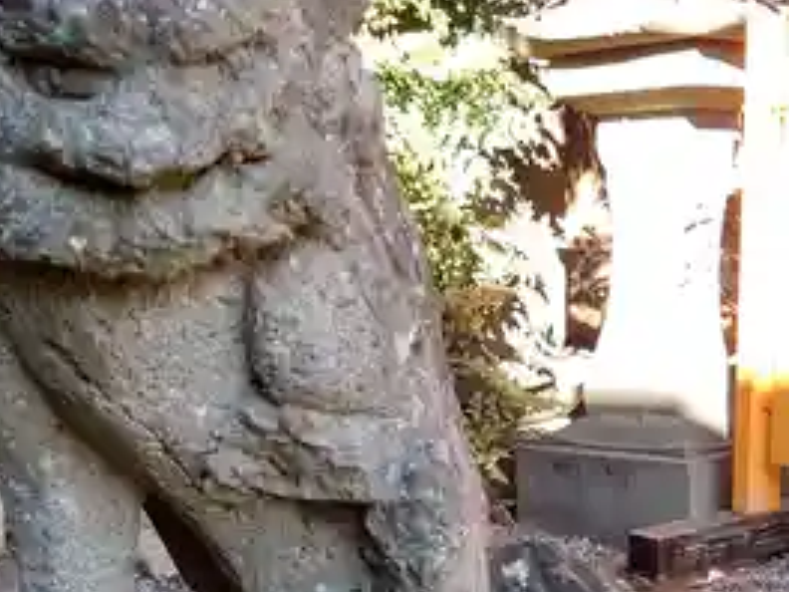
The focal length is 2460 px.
**the depth at the stone pedestal seen at column 650, row 342?**
4.68 meters

**How far away does the point at column 58, row 449 sit from the point where this was shot?**
2.18 meters

**Which one is deeper in the image, the stone komainu statue or the concrete foundation seen at column 620, row 476?**
the concrete foundation

**Give me the direct distance from the point at column 58, row 449 to the concrete foundation seen at column 620, row 476.**
2.56 meters

**depth of the point at column 527, row 225**
5.64 meters

**whats closer to the camera the point at column 22, row 423 or the point at column 527, row 94**
the point at column 22, row 423

**How much distance lies between the stone komainu statue seen at column 219, row 411 and the stone pedestal seen at column 650, row 342, point to point?**
2.67 meters

**Work out how far the point at column 527, row 225 is from the point at column 527, row 94.**
0.49 meters

